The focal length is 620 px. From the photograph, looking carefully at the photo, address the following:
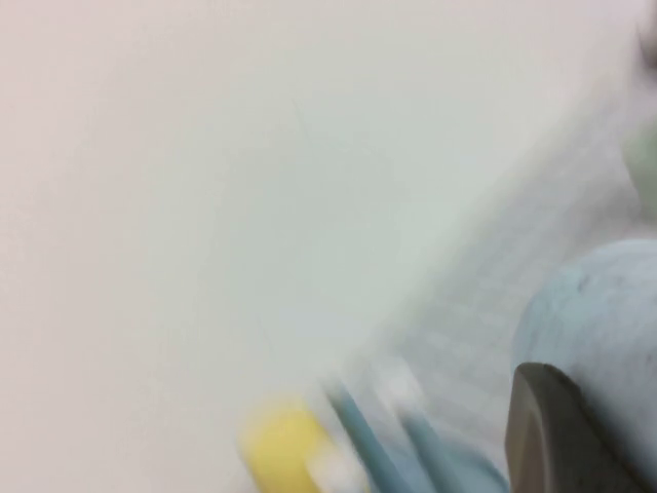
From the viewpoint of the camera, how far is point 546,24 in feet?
2.702

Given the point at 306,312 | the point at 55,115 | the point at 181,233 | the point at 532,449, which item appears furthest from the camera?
the point at 306,312

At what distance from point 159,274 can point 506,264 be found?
1.253ft

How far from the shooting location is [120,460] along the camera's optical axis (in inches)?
20.76

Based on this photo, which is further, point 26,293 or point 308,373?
point 308,373

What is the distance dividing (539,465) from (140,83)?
0.468 m

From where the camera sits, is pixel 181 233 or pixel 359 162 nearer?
pixel 181 233

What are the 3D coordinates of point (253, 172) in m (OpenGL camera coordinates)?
(-0.071, 0.075, -0.579)

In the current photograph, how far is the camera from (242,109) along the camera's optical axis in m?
0.561

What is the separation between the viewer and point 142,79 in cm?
49.5

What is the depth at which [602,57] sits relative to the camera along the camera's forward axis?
92.0cm

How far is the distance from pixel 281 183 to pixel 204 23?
0.521 ft

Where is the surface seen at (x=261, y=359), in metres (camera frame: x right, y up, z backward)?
(-0.067, -0.104, -0.607)

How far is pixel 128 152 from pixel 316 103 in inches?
7.67

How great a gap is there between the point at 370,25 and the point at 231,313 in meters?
0.322

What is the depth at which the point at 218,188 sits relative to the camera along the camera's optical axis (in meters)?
0.558

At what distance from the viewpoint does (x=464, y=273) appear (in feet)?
2.357

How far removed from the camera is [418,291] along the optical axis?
72.7 cm

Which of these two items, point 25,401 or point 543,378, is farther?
point 25,401

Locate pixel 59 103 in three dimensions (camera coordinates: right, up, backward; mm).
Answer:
(-197, 109, -458)

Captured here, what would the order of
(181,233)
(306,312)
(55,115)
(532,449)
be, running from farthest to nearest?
(306,312), (181,233), (55,115), (532,449)

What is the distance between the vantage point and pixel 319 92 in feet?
1.997

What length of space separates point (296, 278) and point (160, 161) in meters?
0.181
